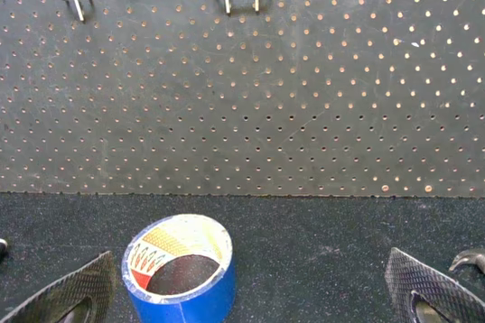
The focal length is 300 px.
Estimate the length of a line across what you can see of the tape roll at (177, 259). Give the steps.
Real size: about 8.6 cm
Edges: (122, 268), (233, 268)
Apparent size = 233 - 122 = 111 px
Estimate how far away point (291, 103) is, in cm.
32.5
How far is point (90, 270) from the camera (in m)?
0.083
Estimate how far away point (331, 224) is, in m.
0.330
